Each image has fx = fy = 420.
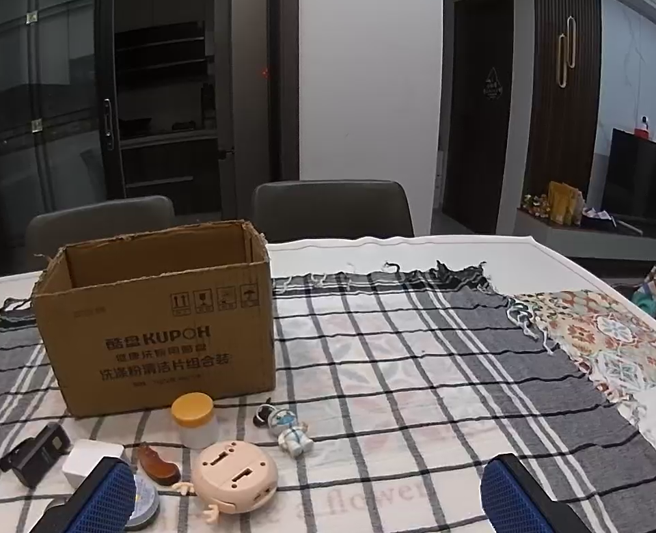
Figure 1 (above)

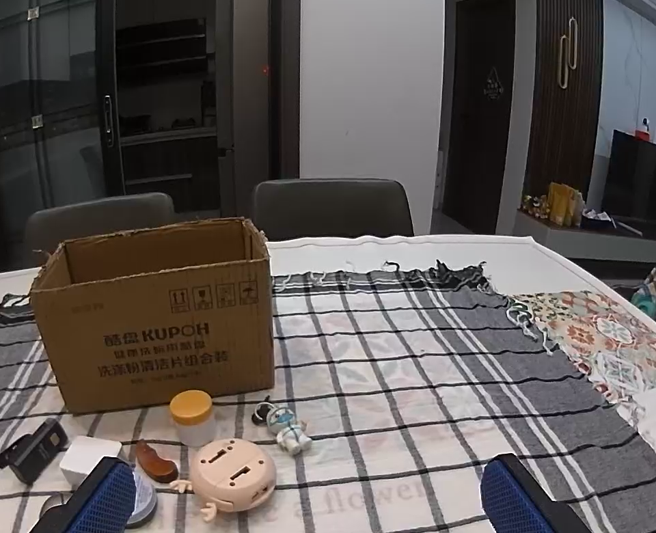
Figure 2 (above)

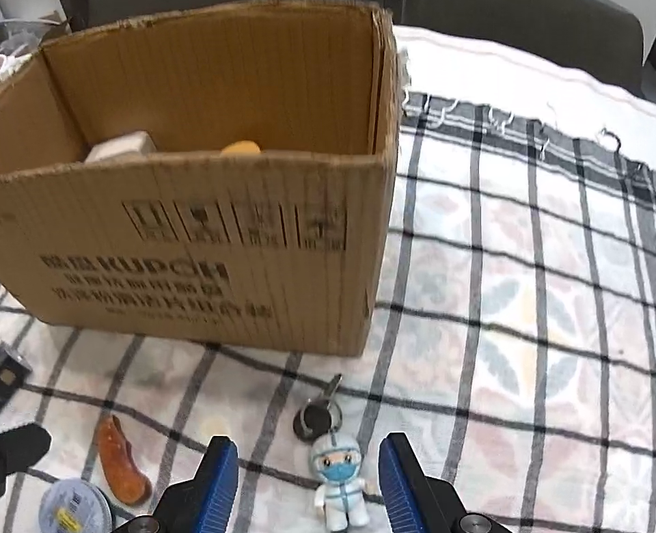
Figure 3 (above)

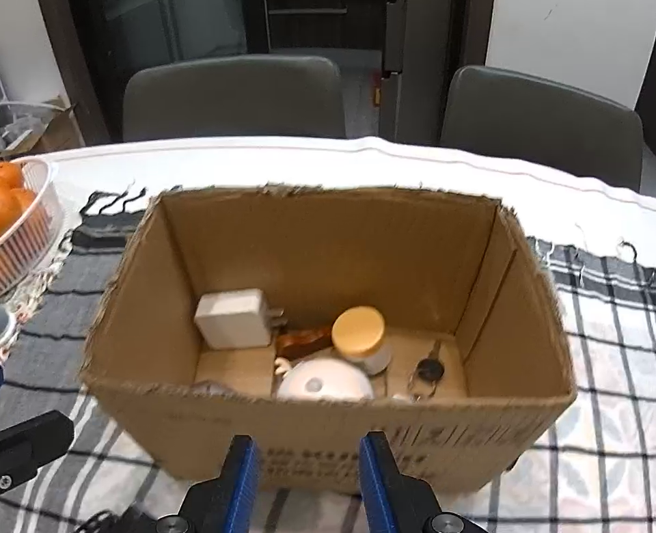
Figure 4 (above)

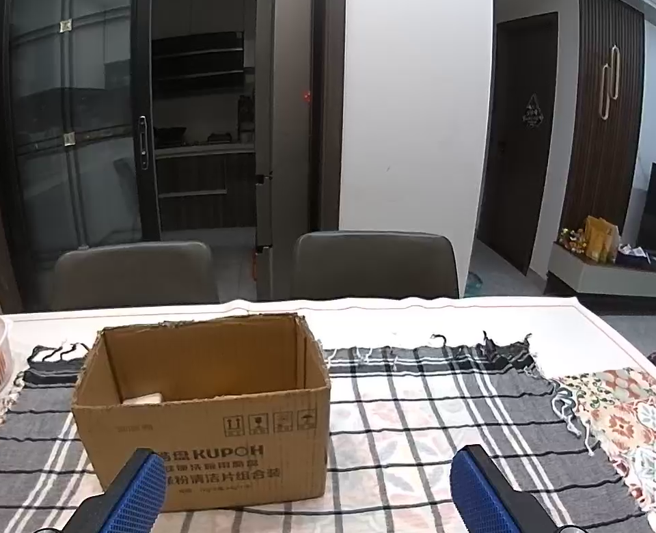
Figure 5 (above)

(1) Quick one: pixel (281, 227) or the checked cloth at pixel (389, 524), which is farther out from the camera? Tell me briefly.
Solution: Pixel (281, 227) is farther.
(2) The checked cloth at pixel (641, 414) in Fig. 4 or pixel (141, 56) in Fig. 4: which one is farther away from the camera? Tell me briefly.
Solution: Pixel (141, 56) in Fig. 4, by depth.
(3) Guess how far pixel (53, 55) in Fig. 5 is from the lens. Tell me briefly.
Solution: I'd say 130.5cm.
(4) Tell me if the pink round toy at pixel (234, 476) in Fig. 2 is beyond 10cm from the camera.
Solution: Yes
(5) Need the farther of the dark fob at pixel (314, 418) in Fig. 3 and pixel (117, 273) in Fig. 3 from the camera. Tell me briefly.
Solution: The dark fob at pixel (314, 418) in Fig. 3 is farther.
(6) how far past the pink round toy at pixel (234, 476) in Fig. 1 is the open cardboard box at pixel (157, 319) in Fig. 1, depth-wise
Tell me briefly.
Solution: My estimate is 7.4cm.
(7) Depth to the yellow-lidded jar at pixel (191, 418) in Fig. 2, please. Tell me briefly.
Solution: About 33.8cm.
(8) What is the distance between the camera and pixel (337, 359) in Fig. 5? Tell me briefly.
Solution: Approximately 65.0cm.
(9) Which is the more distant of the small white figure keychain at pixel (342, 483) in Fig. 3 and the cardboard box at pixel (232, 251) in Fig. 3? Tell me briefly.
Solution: The small white figure keychain, it's more distant.
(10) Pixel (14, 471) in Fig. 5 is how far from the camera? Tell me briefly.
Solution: 36.9cm or so.
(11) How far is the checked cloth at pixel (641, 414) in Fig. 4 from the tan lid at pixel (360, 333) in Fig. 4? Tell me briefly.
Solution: It comes to 28.6cm.
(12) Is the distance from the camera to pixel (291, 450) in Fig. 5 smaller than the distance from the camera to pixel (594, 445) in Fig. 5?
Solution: Yes
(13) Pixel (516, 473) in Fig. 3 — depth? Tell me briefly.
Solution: That's 20.4cm.
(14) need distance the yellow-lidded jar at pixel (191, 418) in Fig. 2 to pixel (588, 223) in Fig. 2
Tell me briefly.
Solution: About 303.3cm apart.
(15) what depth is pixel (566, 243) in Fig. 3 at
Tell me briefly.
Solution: The camera is 29.8cm from pixel (566, 243) in Fig. 3.
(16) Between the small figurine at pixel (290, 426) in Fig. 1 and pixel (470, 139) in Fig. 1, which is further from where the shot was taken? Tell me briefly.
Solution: That would be pixel (470, 139) in Fig. 1.
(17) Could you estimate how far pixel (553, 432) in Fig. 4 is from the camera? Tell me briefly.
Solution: 29.3cm or so.
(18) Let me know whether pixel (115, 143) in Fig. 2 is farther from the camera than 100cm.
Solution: Yes
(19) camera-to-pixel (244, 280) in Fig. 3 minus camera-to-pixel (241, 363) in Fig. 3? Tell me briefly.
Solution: Approximately -6.6cm.
